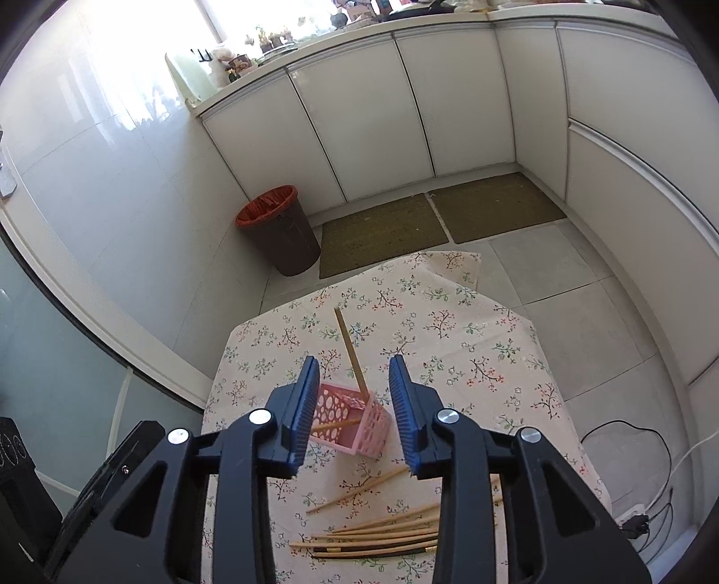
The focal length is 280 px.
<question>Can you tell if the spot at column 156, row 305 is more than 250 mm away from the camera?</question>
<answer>yep</answer>
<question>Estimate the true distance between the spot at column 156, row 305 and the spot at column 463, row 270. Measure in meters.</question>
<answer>around 0.735 m</answer>
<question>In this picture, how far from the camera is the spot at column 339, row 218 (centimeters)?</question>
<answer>around 126.3 cm</answer>
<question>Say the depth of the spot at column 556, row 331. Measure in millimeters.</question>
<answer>around 585 mm</answer>
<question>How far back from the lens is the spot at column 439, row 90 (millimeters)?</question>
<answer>around 792 mm</answer>
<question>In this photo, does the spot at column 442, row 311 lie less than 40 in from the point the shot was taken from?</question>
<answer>yep</answer>
